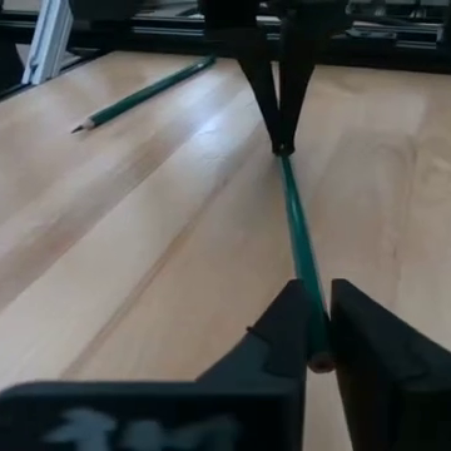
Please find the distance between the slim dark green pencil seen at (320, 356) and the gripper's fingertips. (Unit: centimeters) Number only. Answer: 2.1
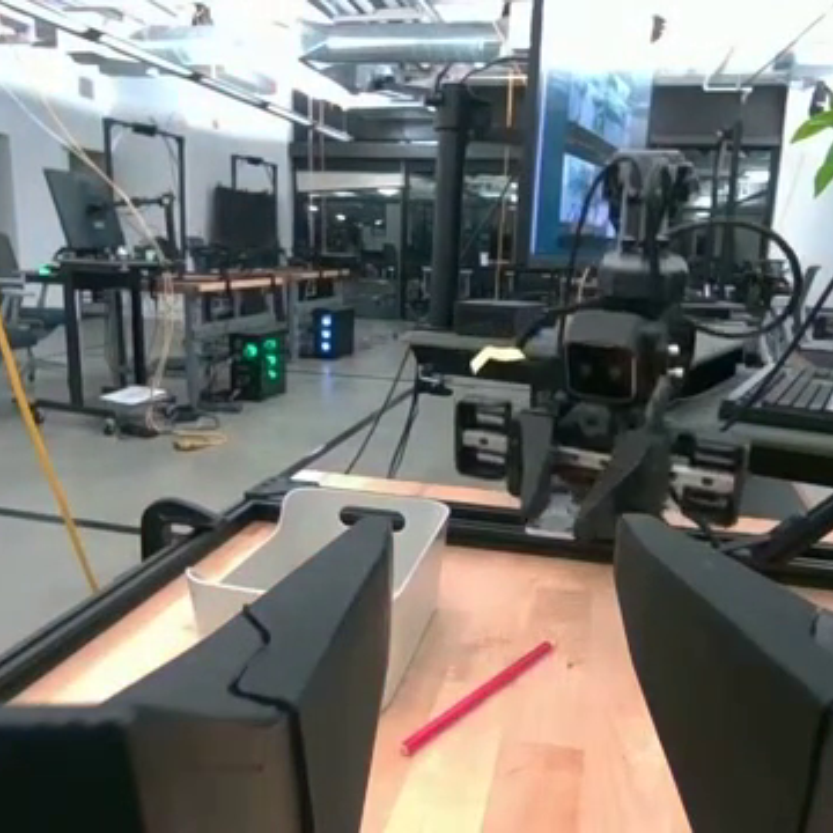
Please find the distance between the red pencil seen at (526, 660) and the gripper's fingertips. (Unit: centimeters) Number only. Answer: 45.0
